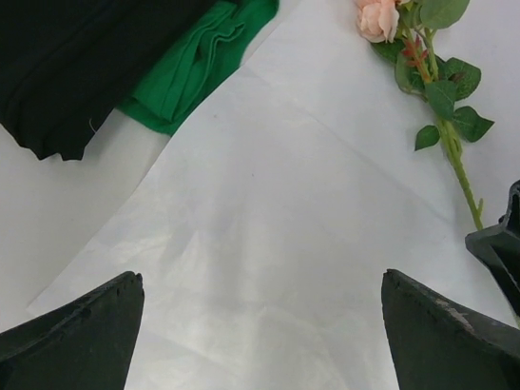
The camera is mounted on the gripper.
**Compute the distance along the gripper's forward axis from the finger tips to the creased white paper sheet @ (288, 202).
a. 6.8cm
b. 14.6cm
c. 3.1cm
d. 1.5cm**
b.

**Which side of the fingers is the creased white paper sheet @ (288, 202) on, and how far over?
a. left 2.1cm
b. right 2.1cm**
b.

